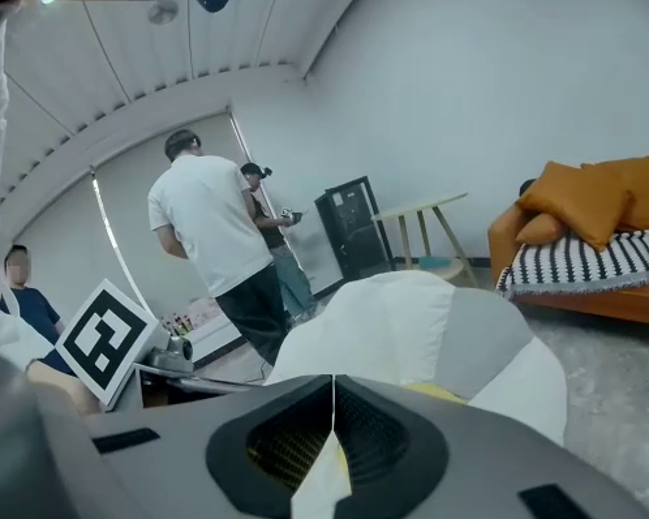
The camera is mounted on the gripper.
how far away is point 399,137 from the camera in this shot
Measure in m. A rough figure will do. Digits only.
1.56
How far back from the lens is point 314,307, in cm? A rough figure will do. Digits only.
180
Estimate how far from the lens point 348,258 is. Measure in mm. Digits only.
1860
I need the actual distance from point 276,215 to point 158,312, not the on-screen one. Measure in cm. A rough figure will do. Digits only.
167
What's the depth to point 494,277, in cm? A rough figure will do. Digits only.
74
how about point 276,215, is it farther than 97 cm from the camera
yes
